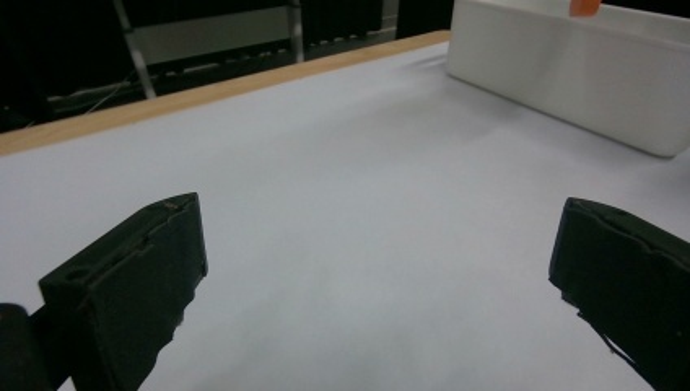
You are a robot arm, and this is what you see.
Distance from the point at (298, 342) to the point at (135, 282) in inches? 5.3
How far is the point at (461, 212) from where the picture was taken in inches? 10.3
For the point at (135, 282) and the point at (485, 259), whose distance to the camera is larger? point at (485, 259)
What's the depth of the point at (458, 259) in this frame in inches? 9.0
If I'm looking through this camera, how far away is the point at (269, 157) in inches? 12.4
